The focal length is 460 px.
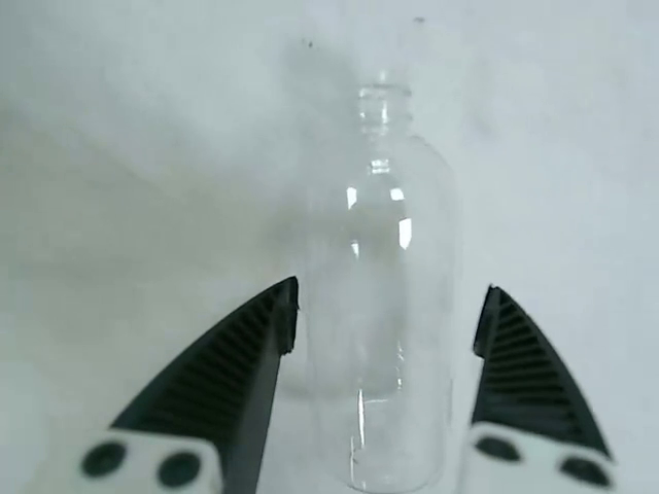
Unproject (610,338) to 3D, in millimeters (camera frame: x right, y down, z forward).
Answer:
(100, 34, 173)

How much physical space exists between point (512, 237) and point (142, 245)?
121 millimetres

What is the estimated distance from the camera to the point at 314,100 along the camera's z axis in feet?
0.460

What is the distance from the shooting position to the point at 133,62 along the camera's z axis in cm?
13.2

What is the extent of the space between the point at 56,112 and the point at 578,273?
0.175 meters

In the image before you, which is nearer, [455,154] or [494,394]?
[494,394]

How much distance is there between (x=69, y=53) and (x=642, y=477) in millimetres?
259

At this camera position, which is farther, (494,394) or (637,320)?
(637,320)

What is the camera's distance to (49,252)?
0.144 m

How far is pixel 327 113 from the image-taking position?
142 mm

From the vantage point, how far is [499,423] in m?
0.083

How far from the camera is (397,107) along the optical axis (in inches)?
5.64

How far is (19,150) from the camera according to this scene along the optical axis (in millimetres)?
135

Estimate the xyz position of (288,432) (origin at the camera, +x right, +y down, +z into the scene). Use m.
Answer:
(-0.019, 0.068, 0.171)

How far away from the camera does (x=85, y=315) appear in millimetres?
150

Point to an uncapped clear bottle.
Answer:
(396, 247)

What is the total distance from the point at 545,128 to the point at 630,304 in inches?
2.91
